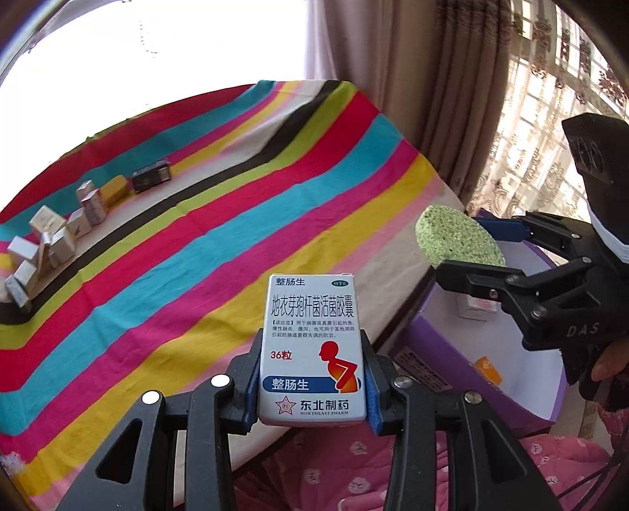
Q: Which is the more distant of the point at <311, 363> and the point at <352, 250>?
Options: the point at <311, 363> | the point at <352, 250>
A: the point at <352, 250>
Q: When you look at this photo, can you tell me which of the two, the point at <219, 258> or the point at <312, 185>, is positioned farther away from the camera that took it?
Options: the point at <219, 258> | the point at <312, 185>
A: the point at <312, 185>
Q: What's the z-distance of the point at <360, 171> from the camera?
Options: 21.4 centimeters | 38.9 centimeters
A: 38.9 centimeters
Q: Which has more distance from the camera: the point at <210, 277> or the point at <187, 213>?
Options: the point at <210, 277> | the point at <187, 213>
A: the point at <187, 213>
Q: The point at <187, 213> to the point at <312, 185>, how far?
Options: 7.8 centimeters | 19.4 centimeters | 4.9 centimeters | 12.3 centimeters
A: 19.4 centimeters
